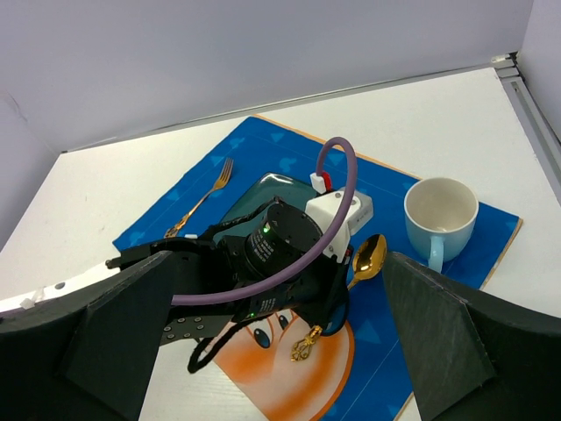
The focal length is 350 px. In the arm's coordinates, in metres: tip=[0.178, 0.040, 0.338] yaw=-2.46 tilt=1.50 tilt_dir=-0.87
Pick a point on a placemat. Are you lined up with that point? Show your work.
Placemat: at (366, 364)
Where the gripper would land if lowered straight down: (366, 389)
Offset right in the image ≈ 0.004 m
Offset up in the image ≈ 0.029 m
Image right, in the arm's axes = (cos(yaw), sin(yaw)) = (cos(-2.46), sin(-2.46)) = (-0.777, -0.630)
Image up, in the arm's axes = (-sin(yaw), cos(yaw)) = (0.630, -0.777)
Move = offset right · image right + offset up · image up = 0.004 · (-0.777, -0.630) + 0.029 · (0.630, -0.777) = (0.015, -0.025) m
Goal = tip + move = (0.178, 0.040) + (0.015, -0.025) = (0.193, 0.015) m
Length of the move = √(0.015² + (-0.025)²) = 0.029 m
Lined up (within 0.02 m)? 0.029 ≥ 0.02, so no
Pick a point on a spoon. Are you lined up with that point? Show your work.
Spoon: at (369, 259)
Where the gripper would land if lowered straight down: (366, 389)
Offset right in the image ≈ 0.030 m
Offset up in the image ≈ 0.145 m
Image right, in the arm's axes = (cos(yaw), sin(yaw)) = (cos(-2.46), sin(-2.46)) = (-0.777, -0.630)
Image up, in the arm's axes = (-sin(yaw), cos(yaw)) = (0.630, -0.777)
Move = offset right · image right + offset up · image up = 0.030 · (-0.777, -0.630) + 0.145 · (0.630, -0.777) = (0.068, -0.132) m
Goal = tip + move = (0.178, 0.040) + (0.068, -0.132) = (0.246, -0.092) m
Length of the move = √(0.068² + (-0.132)²) = 0.148 m
Lined up (within 0.02 m)? 0.148 ≥ 0.02, so no
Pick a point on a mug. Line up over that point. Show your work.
Mug: at (441, 205)
Where the gripper would land if lowered straight down: (366, 389)
Offset right in the image ≈ 0.134 m
Offset up in the image ≈ 0.204 m
Image right, in the arm's axes = (cos(yaw), sin(yaw)) = (cos(-2.46), sin(-2.46)) = (-0.777, -0.630)
Image up, in the arm's axes = (-sin(yaw), cos(yaw)) = (0.630, -0.777)
Move = offset right · image right + offset up · image up = 0.134 · (-0.777, -0.630) + 0.204 · (0.630, -0.777) = (0.024, -0.243) m
Goal = tip + move = (0.178, 0.040) + (0.024, -0.243) = (0.202, -0.203) m
Length of the move = √(0.024² + (-0.243)²) = 0.244 m
Lined up before the move (within 0.02 m)? 0.244 ≥ 0.02, so no
